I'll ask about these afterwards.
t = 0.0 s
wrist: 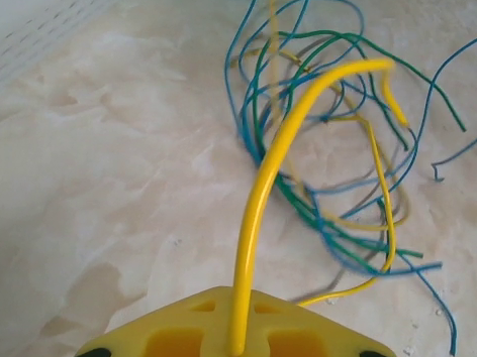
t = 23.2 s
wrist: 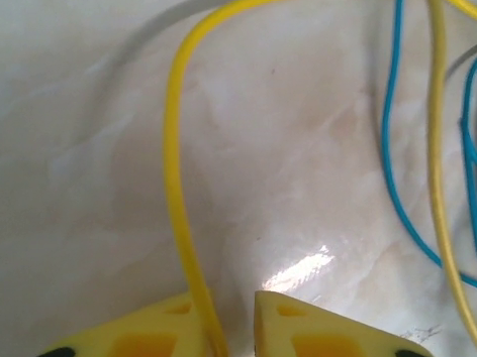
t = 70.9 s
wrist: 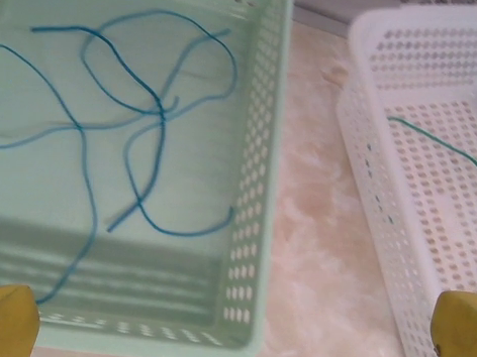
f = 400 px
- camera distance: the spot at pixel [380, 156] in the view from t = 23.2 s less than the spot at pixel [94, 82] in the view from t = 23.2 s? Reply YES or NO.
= NO
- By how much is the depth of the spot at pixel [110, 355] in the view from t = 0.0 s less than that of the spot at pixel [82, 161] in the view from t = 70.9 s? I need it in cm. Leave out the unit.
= 26.4
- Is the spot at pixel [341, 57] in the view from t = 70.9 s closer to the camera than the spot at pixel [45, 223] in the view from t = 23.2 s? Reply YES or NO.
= NO
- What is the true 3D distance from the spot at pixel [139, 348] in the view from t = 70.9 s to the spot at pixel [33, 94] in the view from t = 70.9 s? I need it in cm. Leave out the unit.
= 23.1
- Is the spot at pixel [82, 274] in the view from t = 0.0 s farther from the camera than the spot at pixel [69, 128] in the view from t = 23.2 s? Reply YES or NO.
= YES
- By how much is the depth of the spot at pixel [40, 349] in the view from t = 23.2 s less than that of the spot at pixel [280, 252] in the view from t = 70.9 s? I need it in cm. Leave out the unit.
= 26.9
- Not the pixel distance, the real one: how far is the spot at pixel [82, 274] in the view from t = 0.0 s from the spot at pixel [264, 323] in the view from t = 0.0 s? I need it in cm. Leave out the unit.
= 13.1
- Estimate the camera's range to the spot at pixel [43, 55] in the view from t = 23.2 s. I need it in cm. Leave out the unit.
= 7.8
